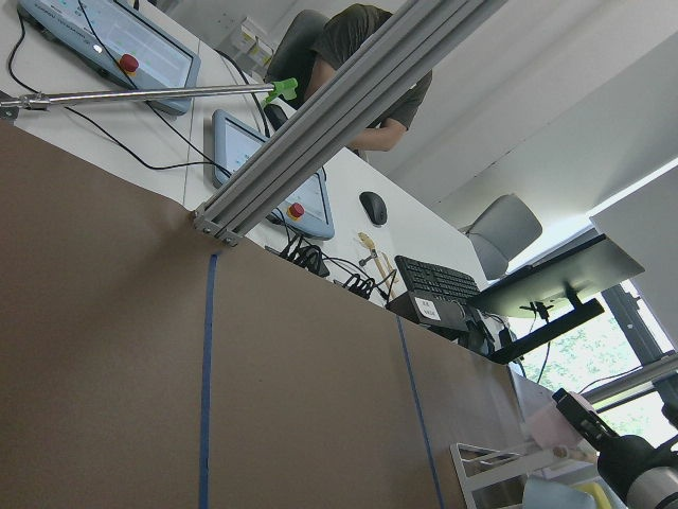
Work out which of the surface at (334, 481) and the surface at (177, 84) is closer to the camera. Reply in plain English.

Going with the surface at (334, 481).

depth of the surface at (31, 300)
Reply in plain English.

Approximately 17.2 in.

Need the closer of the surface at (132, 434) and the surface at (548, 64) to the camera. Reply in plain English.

The surface at (132, 434) sits closer.

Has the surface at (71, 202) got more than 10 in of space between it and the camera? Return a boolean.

true

